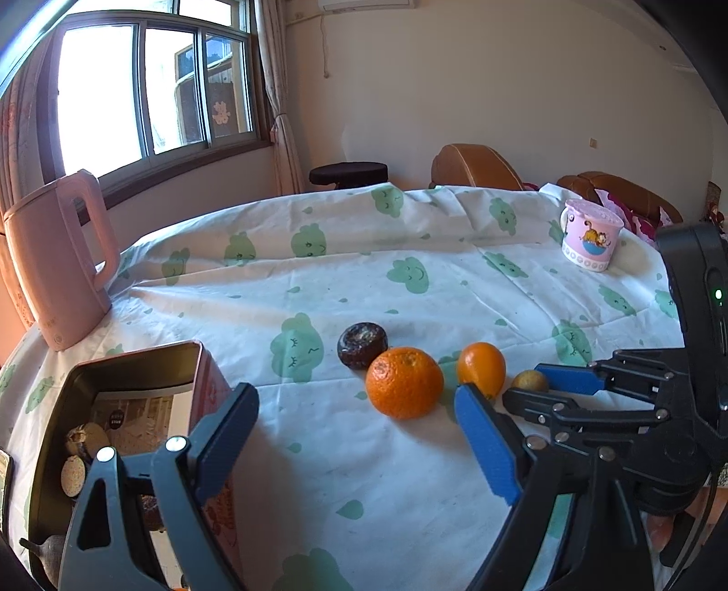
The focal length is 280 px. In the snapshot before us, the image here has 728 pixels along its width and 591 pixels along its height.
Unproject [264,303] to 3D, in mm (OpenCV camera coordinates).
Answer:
(-91, -8, 266)

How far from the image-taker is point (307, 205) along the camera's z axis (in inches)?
13.98

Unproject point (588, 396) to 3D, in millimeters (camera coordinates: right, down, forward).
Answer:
(176, 65, 148)

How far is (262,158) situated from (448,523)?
2.30 m

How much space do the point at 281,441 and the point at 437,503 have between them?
3.87 inches

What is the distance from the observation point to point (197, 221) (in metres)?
0.35

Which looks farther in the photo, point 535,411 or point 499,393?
point 499,393

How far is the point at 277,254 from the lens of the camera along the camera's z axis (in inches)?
13.38

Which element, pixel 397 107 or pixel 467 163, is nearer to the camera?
pixel 467 163

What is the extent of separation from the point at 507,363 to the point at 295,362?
163mm

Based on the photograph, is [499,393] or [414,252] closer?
[499,393]

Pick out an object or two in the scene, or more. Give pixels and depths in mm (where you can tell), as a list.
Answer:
- pink cartoon cup (589,235): 273 mm
- small yellow-green fruit (529,380): 151 mm
- dark brown wrinkled fruit (362,344): 189 mm
- black stool (348,173): 1810 mm
- pink kettle (59,254)
- pink tin box (136,386): 172 mm

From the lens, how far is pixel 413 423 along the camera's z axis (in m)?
0.16

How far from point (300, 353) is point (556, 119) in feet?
9.30

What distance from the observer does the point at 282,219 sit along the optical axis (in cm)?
34.5

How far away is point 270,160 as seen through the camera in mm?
1953

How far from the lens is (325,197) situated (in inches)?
14.26

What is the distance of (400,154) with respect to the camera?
2.12 metres
